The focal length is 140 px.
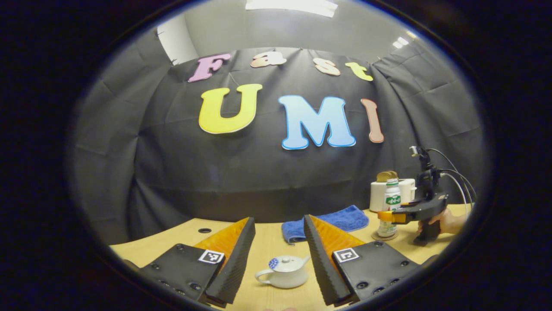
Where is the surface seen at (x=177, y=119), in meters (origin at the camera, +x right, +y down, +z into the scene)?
(-0.535, -0.237, 0.567)

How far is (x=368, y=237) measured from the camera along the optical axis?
315 mm

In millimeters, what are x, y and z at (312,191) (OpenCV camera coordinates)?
(148, 168, 592)

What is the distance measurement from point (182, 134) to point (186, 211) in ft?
1.478

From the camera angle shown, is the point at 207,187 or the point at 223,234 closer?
the point at 223,234

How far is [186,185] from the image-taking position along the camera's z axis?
0.555 metres

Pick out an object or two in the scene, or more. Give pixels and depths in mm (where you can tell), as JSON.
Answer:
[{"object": "bottle", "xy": [392, 202], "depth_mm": 273}, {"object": "small white teapot", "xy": [282, 272]}, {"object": "wooden table", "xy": [267, 241], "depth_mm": 403}, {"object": "coaster", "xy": [385, 236]}]

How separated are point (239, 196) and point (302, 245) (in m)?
0.356

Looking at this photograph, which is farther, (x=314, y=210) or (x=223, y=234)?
(x=314, y=210)

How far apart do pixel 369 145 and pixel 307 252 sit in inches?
25.49

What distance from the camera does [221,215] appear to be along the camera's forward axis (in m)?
0.585

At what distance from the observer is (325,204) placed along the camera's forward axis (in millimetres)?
593

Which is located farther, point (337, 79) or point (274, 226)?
point (337, 79)

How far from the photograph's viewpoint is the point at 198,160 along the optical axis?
0.569 m

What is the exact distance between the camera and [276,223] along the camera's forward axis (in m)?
0.589

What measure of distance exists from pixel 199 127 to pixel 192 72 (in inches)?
22.00

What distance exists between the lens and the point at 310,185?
592 mm

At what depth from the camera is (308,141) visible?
2.001ft
